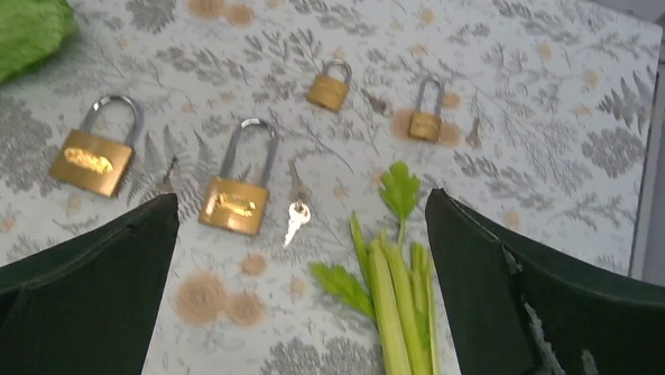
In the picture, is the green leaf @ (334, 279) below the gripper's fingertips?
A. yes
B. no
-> A
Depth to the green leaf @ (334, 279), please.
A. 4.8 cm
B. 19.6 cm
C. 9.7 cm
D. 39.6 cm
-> D
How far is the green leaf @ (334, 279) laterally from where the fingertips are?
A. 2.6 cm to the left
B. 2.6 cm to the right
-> B
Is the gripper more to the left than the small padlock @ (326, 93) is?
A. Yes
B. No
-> A
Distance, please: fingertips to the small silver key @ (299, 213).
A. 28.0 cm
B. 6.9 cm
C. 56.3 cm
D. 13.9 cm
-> A
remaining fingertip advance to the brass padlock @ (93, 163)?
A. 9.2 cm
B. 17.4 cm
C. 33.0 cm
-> B
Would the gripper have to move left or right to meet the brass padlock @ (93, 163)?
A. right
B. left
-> B
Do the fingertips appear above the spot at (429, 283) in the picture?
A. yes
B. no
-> A
